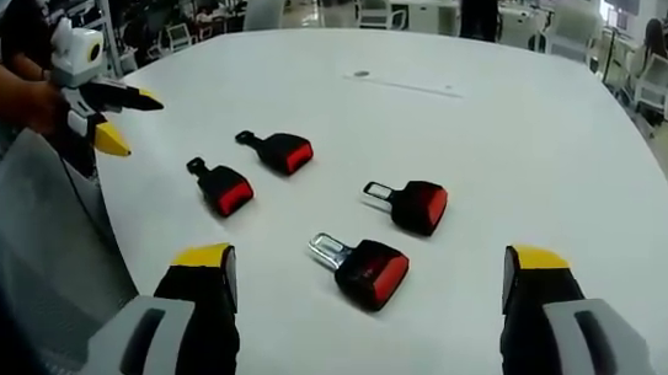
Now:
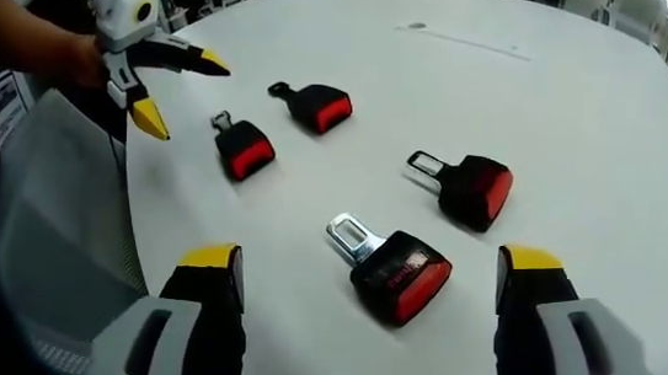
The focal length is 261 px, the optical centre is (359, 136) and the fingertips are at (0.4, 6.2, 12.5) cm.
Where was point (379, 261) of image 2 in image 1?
[354, 262]
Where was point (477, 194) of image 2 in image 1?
[420, 208]
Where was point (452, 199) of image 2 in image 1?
[401, 215]
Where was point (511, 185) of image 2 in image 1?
[446, 199]
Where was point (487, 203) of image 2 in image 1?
[429, 215]
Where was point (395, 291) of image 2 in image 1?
[371, 281]
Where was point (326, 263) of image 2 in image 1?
[309, 272]
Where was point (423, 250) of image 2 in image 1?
[387, 250]
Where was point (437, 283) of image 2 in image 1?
[401, 273]
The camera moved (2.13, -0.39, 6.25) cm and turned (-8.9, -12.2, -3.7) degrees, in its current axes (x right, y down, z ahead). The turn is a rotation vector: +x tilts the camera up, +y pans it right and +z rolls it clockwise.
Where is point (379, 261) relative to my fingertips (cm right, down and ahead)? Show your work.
Match in image 1: (354, 262)
Lens distortion: small
Without the rotation = (354, 262) rotated by (8.9, 12.2, 3.7) degrees = (402, 218)
Disparity in y = 218 - 261 = -43 px
Pixels from centre = 218 - 136 = 82 px
Depth = (focal length × move down - pixels from centre × move ahead) / disparity = (261 × (-0.39) - 82 × 6.25) / (-43) = (-101.79 - 512.5) / (-43) = -614.29 / (-43) = 14.3 cm
Right of the camera ≈ 1.2 cm
Down from the camera ≈ 7.5 cm
Offset = (right, down, depth) - fingertips = (1.2, 7.5, 14.3) - (0.4, 6.2, 12.5) = (0.8, 1.3, 1.8) cm
Between the fingers? no
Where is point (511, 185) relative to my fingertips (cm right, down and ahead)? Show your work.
Match in image 1: (446, 199)
Lens distortion: large, but it has little effect on this depth
Without the rotation = (446, 199) rotated by (8.9, 12.2, 3.7) degrees = (507, 169)
Disparity in y = 169 - 185 = -16 px
Pixels from centre = 169 - 136 = 33 px
Depth = (focal length × move down - pixels from centre × move ahead) / disparity = (261 × (-0.39) - 33 × 6.25) / (-16) = (-101.79 - 206.25) / (-16) = -308.04 / (-16) = 19.3 cm
Right of the camera ≈ 13.0 cm
Down from the camera ≈ 4.2 cm
Offset = (right, down, depth) - fingertips = (13.0, 4.2, 19.3) - (0.4, 6.2, 12.5) = (12.6, -2.0, 6.8) cm
Between the fingers? no
